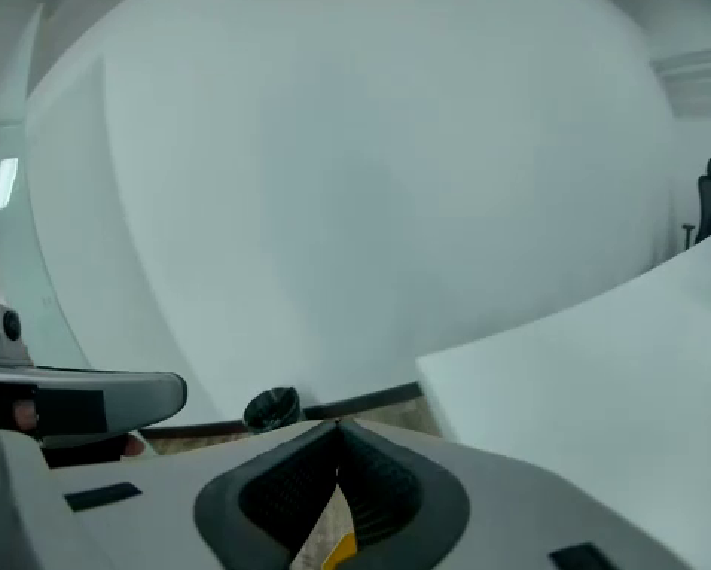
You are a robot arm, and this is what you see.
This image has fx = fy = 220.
Camera distance of the spot at <289, 295>?
Options: 0.433 metres | 0.859 metres
=> 0.859 metres
So how far away from us is the spot at <206, 170> in this picture?
Options: 0.344 metres | 0.700 metres
=> 0.700 metres
For this image, determine the depth of the spot at <136, 356>.
Options: 1.358 metres | 0.833 metres | 0.511 metres | 2.213 metres
=> 0.833 metres
depth from camera for the spot at <375, 252>
Options: 0.847 metres | 0.440 metres
=> 0.847 metres
What's the depth to the spot at <247, 433>?
Options: 0.265 metres | 0.508 metres | 0.138 metres | 0.975 metres
=> 0.975 metres
Is the spot at <426, 180> less than 0.45 metres out from the lens?
Options: No | Yes
=> No
